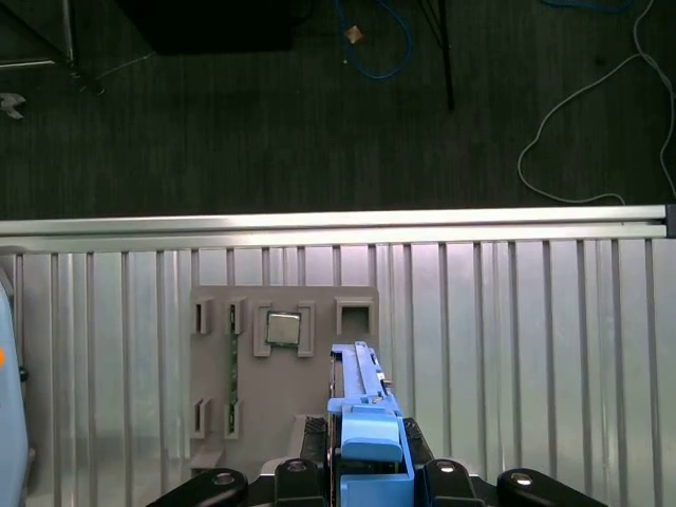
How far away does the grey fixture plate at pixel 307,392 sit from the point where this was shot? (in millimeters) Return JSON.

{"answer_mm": 455}

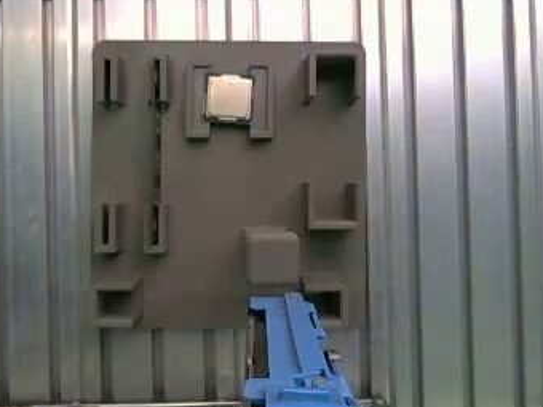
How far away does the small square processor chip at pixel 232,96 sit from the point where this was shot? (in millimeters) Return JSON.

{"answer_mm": 461}

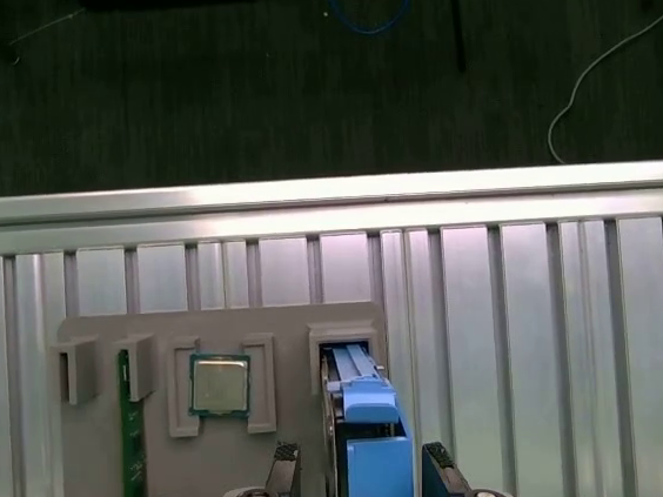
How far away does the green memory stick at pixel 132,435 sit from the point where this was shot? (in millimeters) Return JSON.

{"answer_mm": 270}

